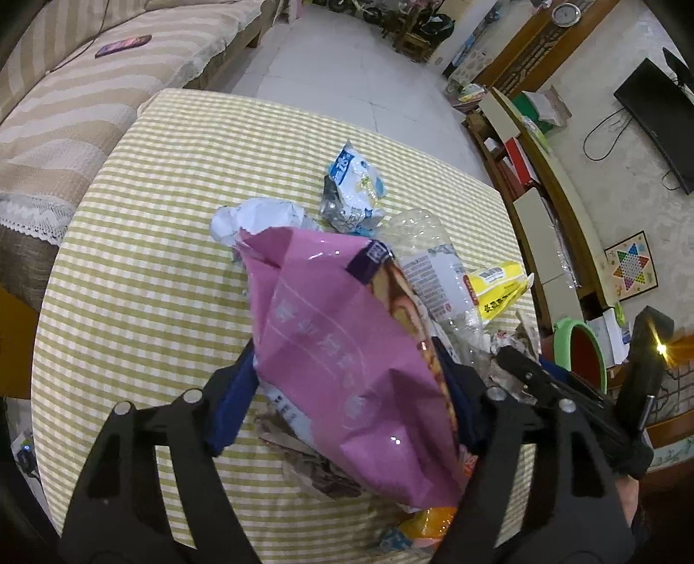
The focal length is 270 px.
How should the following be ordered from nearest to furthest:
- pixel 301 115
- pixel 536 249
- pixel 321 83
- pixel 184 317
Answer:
pixel 184 317 < pixel 301 115 < pixel 536 249 < pixel 321 83

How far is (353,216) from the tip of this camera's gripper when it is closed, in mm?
103

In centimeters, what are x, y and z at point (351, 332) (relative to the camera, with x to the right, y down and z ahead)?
(0.1, 2.0, 8.6)

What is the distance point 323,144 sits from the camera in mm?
267

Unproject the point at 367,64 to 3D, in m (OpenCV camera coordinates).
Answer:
(0.157, -1.556, 1.551)

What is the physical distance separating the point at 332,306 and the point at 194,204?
0.539 feet

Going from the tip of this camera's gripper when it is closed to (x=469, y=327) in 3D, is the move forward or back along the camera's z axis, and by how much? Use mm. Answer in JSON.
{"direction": "forward", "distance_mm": 39}

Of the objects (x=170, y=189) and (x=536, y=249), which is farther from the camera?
(x=536, y=249)

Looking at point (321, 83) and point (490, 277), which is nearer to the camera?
point (490, 277)

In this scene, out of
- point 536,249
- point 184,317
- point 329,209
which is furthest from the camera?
point 536,249

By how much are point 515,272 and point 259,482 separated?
0.296 m

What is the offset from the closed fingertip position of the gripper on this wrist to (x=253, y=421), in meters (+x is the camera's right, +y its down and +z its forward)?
(-0.059, 0.059, 0.012)

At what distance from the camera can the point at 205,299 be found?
0.161 metres

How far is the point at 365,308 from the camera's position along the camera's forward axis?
3.36 inches

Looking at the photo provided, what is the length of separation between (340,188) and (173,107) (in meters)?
0.226

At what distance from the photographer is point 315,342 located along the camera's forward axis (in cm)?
8.9

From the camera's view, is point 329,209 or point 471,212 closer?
point 329,209

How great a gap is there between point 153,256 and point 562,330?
504 millimetres

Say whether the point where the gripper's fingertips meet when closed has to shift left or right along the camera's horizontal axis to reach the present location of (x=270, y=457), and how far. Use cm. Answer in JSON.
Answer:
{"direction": "left", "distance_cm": 4.8}

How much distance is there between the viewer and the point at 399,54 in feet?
6.711

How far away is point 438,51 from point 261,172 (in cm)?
304.7

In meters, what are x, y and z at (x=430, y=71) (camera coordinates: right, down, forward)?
(0.880, -2.119, 2.126)

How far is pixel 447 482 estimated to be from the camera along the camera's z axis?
0.071m

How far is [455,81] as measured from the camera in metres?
1.730

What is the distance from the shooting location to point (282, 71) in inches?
43.73

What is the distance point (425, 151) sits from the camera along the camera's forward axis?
1.219 metres
